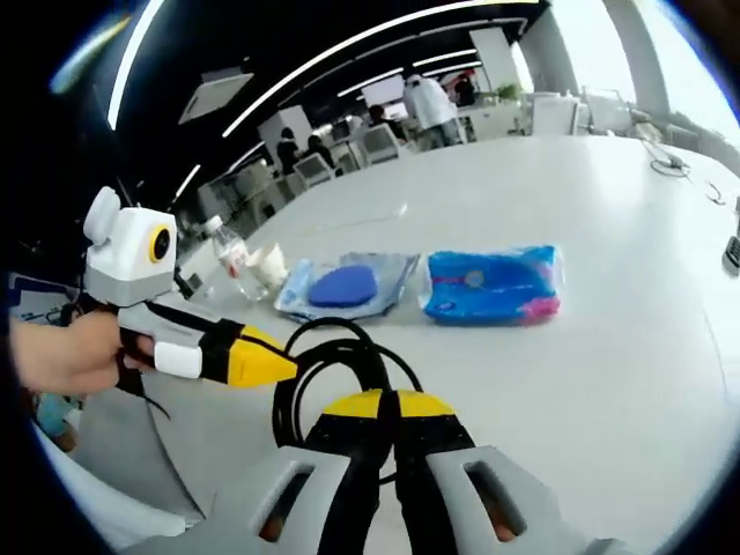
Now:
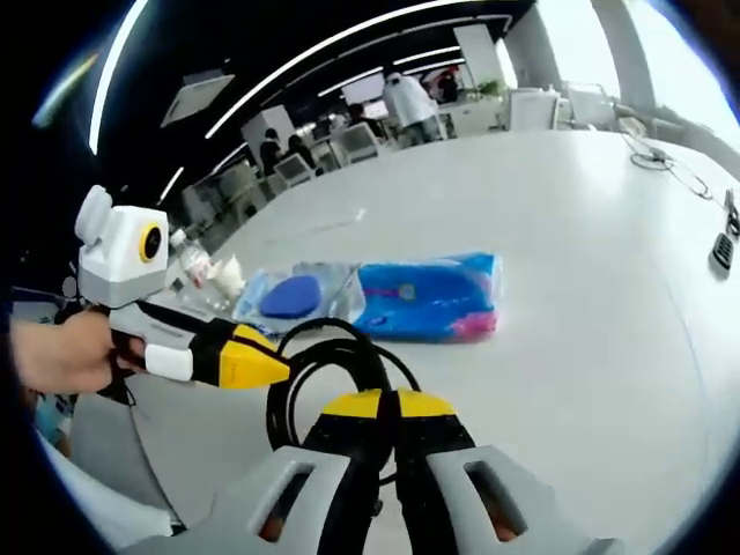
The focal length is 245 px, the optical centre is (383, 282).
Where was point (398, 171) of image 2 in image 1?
[432, 171]
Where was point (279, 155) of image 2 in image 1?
[297, 154]
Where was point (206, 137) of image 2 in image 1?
[223, 135]
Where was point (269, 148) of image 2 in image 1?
[287, 148]
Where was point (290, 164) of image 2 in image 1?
[310, 164]
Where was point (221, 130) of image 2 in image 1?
[238, 128]
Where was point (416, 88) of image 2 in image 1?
[437, 90]
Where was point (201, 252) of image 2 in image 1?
[238, 240]
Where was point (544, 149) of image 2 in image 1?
[570, 154]
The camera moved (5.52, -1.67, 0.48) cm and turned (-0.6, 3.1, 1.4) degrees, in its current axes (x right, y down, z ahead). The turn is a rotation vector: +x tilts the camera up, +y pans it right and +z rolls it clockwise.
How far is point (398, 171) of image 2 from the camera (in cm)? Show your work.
Same point in image 1: (432, 171)
Lens distortion: too large to triangulate
Estimated depth ~ 63.6 cm
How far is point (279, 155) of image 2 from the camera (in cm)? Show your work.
Same point in image 1: (297, 154)
Lens distortion: too large to triangulate
Estimated depth ~ 292.7 cm
